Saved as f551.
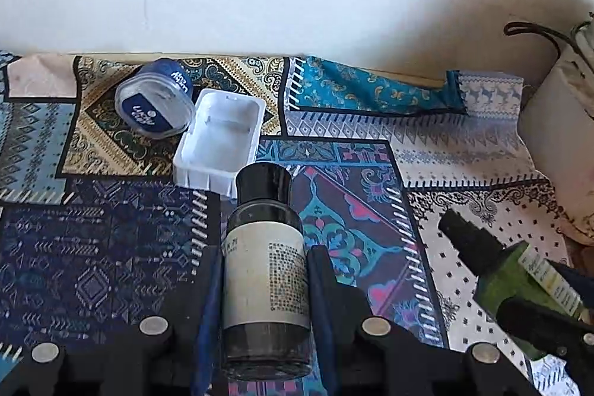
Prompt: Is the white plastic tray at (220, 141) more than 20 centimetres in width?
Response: No.

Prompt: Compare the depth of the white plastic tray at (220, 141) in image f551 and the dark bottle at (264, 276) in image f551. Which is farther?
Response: The white plastic tray is further away.

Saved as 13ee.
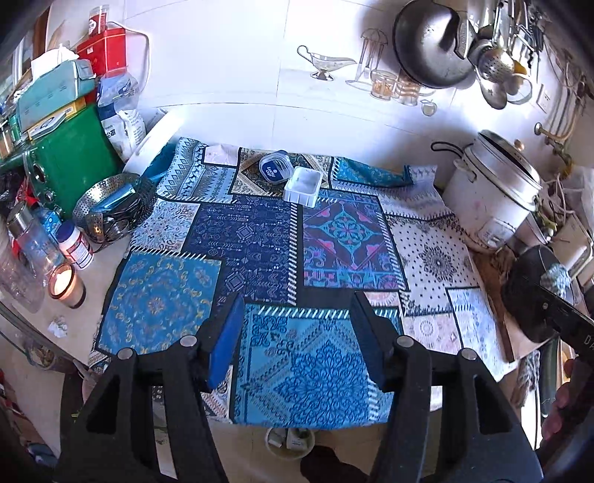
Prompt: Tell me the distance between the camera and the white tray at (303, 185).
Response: Maybe 50.2 centimetres.

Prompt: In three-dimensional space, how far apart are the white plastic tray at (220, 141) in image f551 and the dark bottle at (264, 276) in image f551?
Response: 25.8 centimetres

